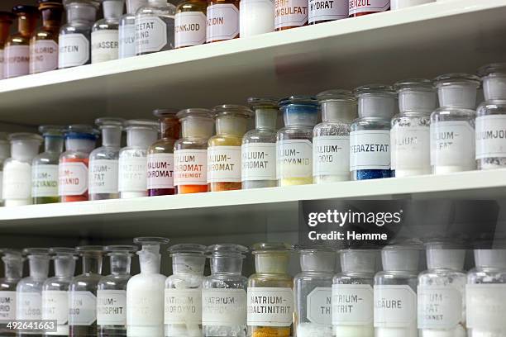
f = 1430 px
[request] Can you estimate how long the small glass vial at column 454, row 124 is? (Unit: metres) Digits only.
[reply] 0.11
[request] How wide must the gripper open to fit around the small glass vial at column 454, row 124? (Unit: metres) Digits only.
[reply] 0.05
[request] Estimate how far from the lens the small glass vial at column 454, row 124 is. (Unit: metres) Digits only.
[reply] 1.60
